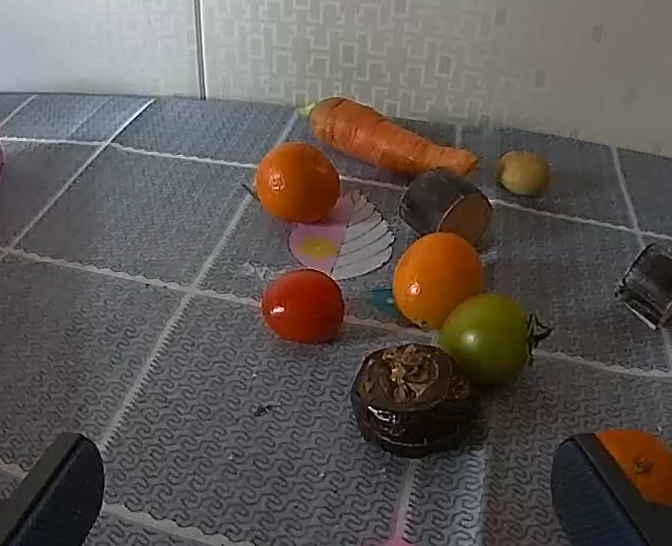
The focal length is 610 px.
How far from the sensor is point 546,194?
0.33 meters

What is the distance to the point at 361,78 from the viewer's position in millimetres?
395

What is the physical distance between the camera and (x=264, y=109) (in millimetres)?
397

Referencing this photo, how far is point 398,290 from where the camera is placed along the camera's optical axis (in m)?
0.24

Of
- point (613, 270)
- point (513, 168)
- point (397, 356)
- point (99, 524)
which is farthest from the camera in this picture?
point (513, 168)

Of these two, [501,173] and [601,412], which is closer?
[601,412]

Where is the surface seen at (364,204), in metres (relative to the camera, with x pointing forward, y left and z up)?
(0.318, -0.015, 0.035)

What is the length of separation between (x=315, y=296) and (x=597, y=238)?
164 mm

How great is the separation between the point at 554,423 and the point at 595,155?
0.731 ft

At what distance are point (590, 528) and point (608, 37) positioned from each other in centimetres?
34.3

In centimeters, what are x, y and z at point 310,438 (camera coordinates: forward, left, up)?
(20.8, 0.9, -5.8)

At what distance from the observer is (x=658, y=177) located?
0.36 metres

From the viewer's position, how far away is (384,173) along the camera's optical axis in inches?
13.44

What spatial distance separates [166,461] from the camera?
197mm

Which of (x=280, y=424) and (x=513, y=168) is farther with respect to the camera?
(x=513, y=168)

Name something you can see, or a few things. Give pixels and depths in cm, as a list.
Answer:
- green tomato (486, 336): 21.3 cm
- dark mangosteen (414, 400): 19.3 cm
- carrot (390, 139): 33.0 cm
- red tomato (304, 306): 23.1 cm
- small yellowish fruit (524, 172): 31.7 cm

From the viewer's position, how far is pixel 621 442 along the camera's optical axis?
17.0 cm

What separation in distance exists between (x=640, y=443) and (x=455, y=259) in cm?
10.4
